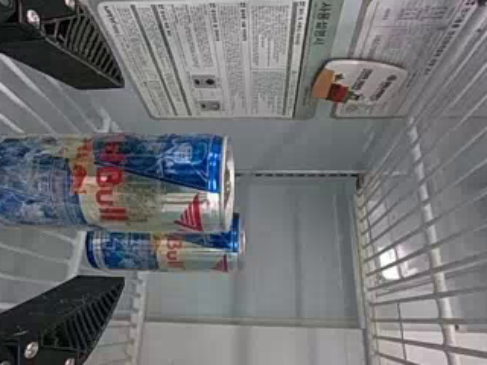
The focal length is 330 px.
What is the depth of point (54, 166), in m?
0.16
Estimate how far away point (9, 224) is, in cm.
17.0
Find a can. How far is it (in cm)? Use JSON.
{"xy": [101, 181], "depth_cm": 15.3}
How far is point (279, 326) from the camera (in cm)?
39.4
